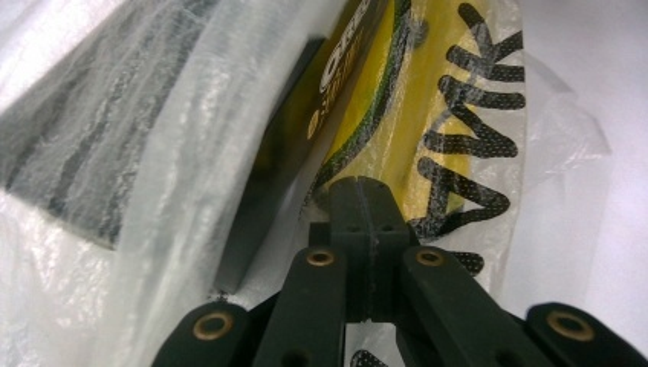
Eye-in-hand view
Is it the case that the point at (628, 213) is closer to the camera than the point at (583, 89)? -> yep
What's the range from the camera to the point at (609, 265) (cm)? -> 12.0
depth of the point at (630, 25)
Report lengths in cm. -> 16.8
please estimate depth for the point at (563, 198)
Report lengths in cm. -> 12.9
How far into the scene is the point at (515, 213), counting from the camera (cm)? -> 12.1
Find the distance between the point at (624, 16) and the camera. Report lengths in cm. -> 17.1
